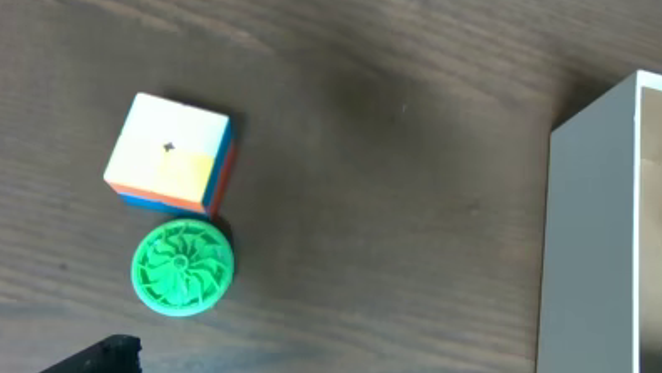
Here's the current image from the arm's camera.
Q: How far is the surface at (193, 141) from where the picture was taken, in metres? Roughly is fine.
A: Approx. 0.29m.
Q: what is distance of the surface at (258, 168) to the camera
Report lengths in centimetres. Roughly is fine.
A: Approx. 35cm.
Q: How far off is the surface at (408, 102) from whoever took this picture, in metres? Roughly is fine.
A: Approx. 0.37m.
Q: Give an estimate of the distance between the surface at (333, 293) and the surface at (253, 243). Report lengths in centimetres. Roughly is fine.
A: Approx. 6cm.
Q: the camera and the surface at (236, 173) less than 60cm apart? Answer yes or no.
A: Yes.
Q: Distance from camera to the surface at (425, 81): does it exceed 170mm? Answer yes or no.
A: Yes.
